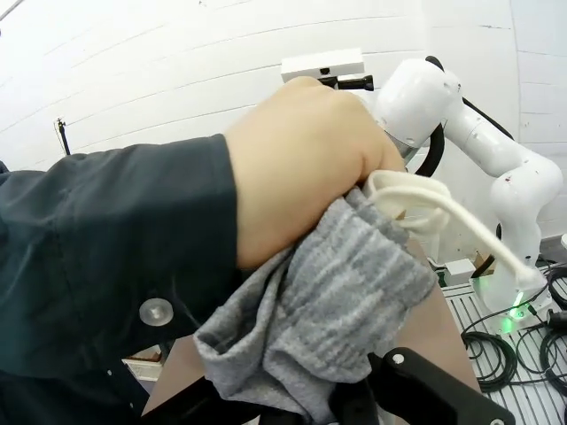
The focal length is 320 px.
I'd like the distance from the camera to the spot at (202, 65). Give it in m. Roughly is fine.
About 1.58 m.
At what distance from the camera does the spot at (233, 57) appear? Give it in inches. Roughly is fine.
Roughly 61 in.
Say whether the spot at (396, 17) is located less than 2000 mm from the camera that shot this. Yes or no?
Yes.
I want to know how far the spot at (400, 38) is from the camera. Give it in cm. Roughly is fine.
About 145 cm.
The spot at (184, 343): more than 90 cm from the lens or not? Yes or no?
No.
